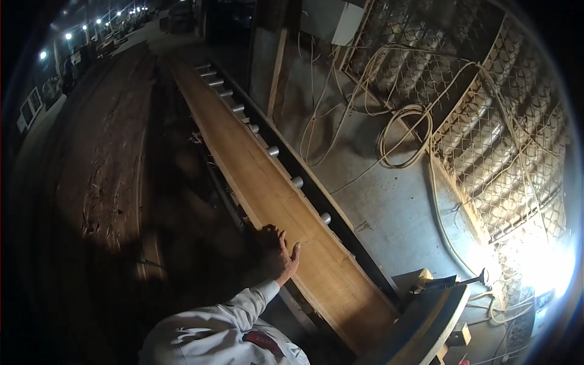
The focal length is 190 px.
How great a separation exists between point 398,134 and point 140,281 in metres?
1.599

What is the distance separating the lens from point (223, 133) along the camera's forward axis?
0.818m

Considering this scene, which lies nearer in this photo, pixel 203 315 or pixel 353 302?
pixel 203 315

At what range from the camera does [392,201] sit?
1070 millimetres

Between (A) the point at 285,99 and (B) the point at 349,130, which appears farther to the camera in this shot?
(A) the point at 285,99

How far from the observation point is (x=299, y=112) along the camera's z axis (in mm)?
1555

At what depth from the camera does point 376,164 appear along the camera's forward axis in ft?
3.581

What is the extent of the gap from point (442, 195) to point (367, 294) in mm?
638

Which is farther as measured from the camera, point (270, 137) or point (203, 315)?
point (270, 137)

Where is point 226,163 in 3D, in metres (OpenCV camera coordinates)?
(-0.272, -0.097, 0.759)

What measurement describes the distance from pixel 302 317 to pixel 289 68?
5.664ft

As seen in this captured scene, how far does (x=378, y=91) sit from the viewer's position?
3.033 ft

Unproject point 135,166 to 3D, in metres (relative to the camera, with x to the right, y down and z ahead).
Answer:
(-1.024, -0.131, 0.910)

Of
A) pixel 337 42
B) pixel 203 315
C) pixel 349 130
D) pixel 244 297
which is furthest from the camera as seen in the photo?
pixel 349 130

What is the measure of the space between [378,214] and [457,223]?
61.2 centimetres

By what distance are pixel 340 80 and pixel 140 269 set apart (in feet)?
5.356

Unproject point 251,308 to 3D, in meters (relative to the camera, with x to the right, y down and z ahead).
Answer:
(-0.106, 0.324, 0.412)

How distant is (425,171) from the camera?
801mm

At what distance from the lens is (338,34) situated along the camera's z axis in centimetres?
77.5

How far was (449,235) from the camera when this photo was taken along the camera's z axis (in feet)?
2.394

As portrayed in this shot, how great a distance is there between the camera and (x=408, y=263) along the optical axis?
41.69 inches

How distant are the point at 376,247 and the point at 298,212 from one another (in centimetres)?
97.1

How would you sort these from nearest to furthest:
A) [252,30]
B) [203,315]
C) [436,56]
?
[203,315]
[436,56]
[252,30]
